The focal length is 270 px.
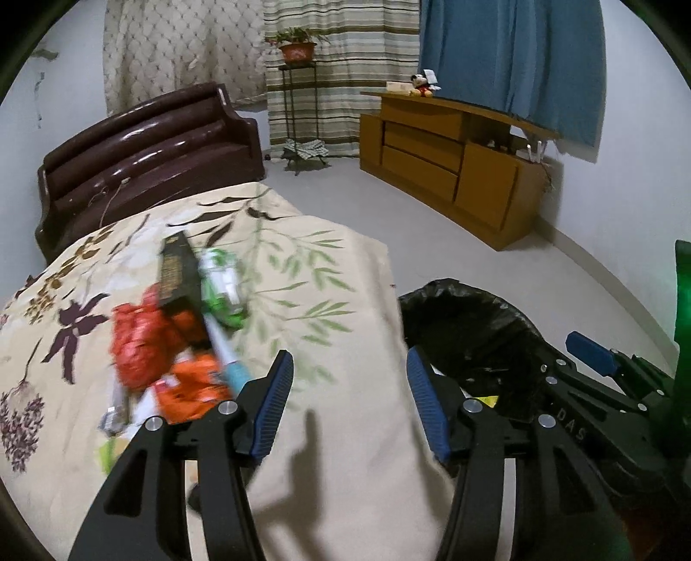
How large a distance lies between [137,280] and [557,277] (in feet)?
5.200

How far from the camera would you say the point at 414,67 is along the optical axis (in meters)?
1.568

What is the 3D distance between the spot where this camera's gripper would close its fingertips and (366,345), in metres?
0.043

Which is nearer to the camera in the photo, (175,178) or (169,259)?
(169,259)

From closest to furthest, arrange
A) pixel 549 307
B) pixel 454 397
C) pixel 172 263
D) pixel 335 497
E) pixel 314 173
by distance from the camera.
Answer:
pixel 454 397 → pixel 335 497 → pixel 172 263 → pixel 549 307 → pixel 314 173

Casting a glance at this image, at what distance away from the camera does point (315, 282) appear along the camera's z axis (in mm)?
210

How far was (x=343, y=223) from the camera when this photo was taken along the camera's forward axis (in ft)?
4.624

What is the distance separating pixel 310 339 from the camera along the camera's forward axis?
0.566ft

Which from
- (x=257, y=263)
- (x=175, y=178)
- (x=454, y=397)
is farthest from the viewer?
(x=175, y=178)

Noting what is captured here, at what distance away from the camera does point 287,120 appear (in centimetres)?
191.7

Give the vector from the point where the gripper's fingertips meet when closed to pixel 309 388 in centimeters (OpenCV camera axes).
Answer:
(-2.3, 2.3, 1.7)

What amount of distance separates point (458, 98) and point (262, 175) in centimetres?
161.6

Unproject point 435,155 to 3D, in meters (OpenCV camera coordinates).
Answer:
(0.489, -0.757, 1.297)

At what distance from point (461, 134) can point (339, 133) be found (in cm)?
133.0

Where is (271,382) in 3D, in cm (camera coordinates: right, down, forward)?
(-2.9, 3.5, 9.2)

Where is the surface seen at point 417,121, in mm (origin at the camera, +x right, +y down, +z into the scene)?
(392, -960, 1251)

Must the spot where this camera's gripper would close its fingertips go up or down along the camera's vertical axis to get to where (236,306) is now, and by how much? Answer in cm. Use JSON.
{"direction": "up", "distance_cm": 2.2}

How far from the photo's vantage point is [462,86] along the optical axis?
4.242 ft

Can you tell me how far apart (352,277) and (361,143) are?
1968 millimetres

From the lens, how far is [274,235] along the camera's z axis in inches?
10.52

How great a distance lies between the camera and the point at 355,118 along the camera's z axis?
1979 mm

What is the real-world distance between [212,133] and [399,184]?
63.26 inches

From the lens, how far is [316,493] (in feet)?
0.344

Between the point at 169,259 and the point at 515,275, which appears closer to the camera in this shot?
the point at 169,259

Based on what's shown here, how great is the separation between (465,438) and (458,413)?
1.1 centimetres

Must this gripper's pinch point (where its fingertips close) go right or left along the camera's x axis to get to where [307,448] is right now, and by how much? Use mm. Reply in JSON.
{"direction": "left", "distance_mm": 22}

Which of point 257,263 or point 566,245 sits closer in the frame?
point 257,263
